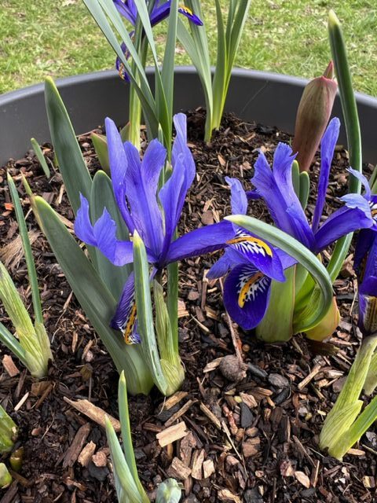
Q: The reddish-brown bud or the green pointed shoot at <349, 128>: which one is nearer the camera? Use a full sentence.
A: Between the reddish-brown bud and the green pointed shoot at <349, 128>, the lens is nearest to the green pointed shoot.
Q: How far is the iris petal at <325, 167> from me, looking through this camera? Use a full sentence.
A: The camera is separated from the iris petal at <325, 167> by 32.1 cm.
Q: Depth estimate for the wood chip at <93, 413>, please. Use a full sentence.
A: In this image, the depth of the wood chip at <93, 413> is roughly 36.5 cm.
